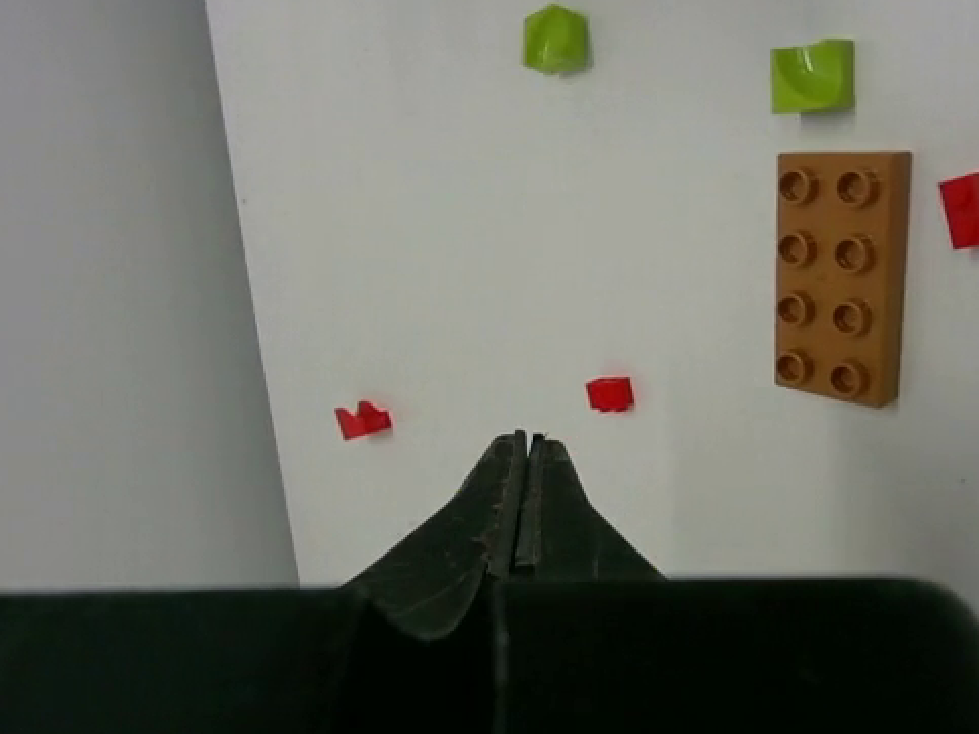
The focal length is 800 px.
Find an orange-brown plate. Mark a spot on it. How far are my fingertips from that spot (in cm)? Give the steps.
Where the fingertips would meet: pixel (531, 454), depth ~ 14.9 cm
Orange-brown plate: pixel (842, 274), depth ~ 19.8 cm
Ahead = object depth - fingertip depth = 19.8 - 14.9 = 4.9 cm
Right of the fingertips ~ 7.5 cm
Down from the fingertips ~ -3.9 cm
Distance = sqrt(ahead**2 + right**2 + down**2) = sqrt(4.9**2 + 7.5**2 + (-3.9)**2) = 9.8 cm
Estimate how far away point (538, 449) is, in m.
0.14
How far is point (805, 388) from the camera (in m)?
0.22
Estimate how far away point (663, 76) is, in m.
0.24
